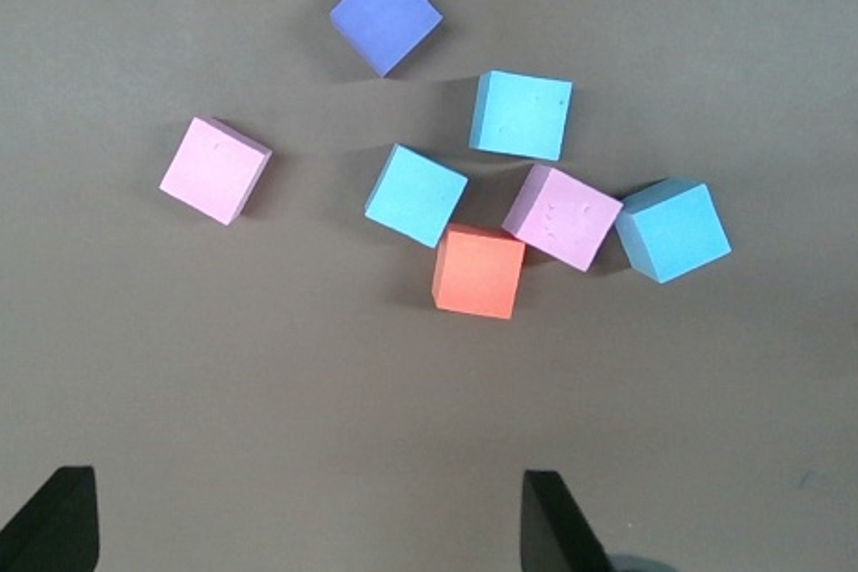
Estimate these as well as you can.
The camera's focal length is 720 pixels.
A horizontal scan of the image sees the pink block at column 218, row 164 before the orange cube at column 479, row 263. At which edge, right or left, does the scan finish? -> right
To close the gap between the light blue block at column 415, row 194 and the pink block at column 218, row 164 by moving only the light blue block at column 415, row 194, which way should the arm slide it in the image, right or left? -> left
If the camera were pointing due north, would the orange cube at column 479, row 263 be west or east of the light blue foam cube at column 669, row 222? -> west
